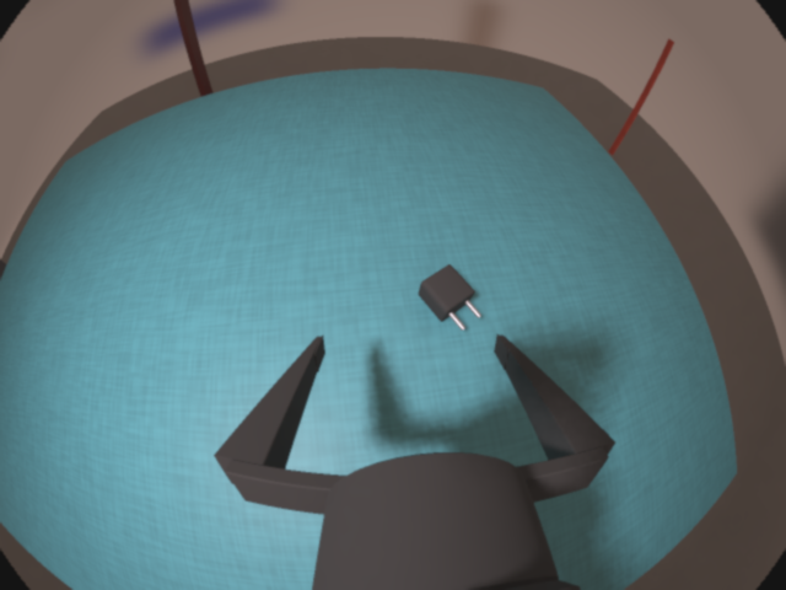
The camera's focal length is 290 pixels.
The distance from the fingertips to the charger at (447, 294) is 3.3 inches.
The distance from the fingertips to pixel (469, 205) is 8.5 inches.
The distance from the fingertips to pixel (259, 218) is 9.3 inches.
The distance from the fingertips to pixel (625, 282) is 12.2 inches.
